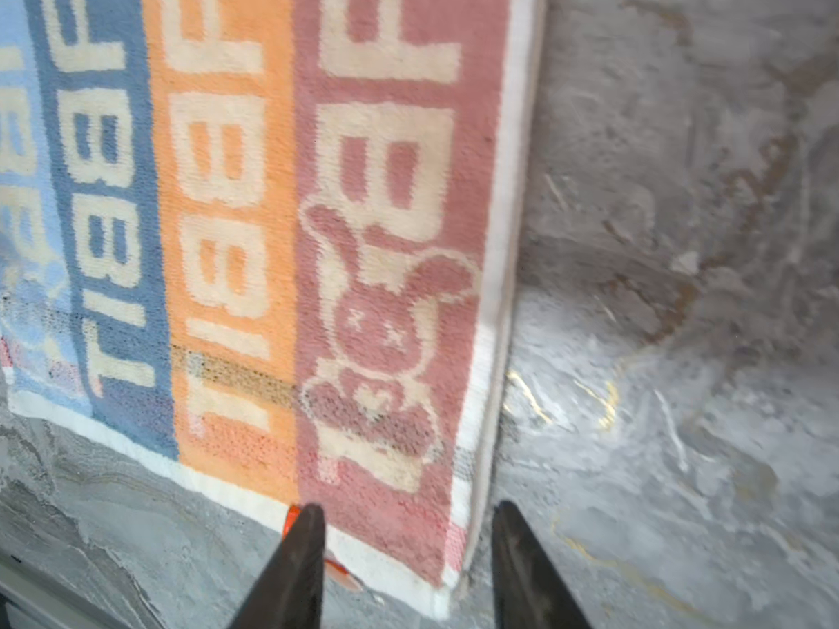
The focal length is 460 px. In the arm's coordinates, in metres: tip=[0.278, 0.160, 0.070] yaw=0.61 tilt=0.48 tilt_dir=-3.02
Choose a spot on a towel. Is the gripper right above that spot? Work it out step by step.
Towel: at (233, 46)
Spot straight below the gripper: (473, 406)
Offset right in the image ≈ -0.078 m
Offset up in the image ≈ 0.098 m
Image right, in the arm's axes = (cos(yaw), sin(yaw)) = (cos(0.61), sin(0.61)) = (0.820, 0.573)
Image up, in the arm's axes = (-sin(yaw), cos(yaw)) = (-0.573, 0.820)
Move = offset right × image right + offset up × image up = -0.078 × (0.820, 0.573) + 0.098 × (-0.573, 0.820) = (-0.120, 0.036) m
New position = tip + move = (0.278, 0.160) + (-0.120, 0.036) = (0.158, 0.196) m
Distance to move = √((-0.120)² + 0.036²) = 0.125 m
Lined up (within 0.02 m)? 0.125 ≥ 0.02, so no
